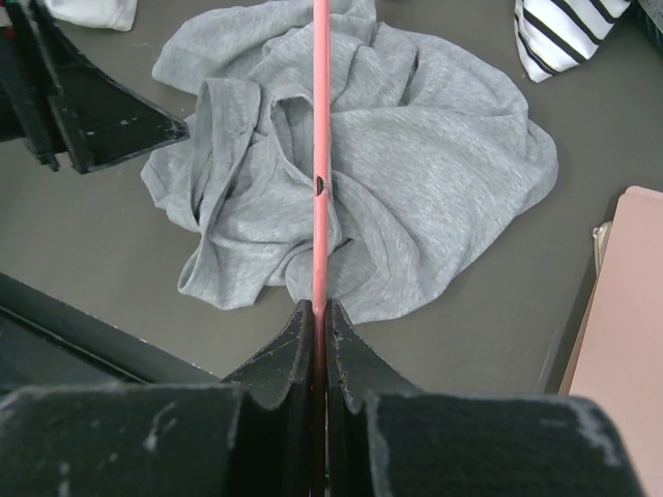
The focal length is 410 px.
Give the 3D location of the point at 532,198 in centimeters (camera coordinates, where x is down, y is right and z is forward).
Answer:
(-3.9, 14.7, 29.4)

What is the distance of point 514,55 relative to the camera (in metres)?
0.336

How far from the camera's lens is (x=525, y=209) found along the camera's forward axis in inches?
11.92

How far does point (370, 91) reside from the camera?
319 mm

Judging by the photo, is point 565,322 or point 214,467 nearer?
point 214,467

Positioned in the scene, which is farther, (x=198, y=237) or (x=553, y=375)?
(x=198, y=237)

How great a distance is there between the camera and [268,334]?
0.350m

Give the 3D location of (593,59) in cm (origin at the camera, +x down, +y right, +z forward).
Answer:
(-15.3, 20.8, 31.9)

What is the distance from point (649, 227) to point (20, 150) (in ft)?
2.007

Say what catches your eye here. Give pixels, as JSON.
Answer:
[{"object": "hanger wire", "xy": [320, 309]}]

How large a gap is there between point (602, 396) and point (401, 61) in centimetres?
27.3

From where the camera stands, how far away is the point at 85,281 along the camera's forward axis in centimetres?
40.8

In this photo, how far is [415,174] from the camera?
0.317 metres

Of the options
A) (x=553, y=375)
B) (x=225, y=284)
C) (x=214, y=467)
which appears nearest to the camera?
(x=214, y=467)

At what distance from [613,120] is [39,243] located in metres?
0.551

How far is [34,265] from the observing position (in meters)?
0.427

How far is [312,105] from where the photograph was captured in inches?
13.15

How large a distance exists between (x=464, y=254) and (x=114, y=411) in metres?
0.298
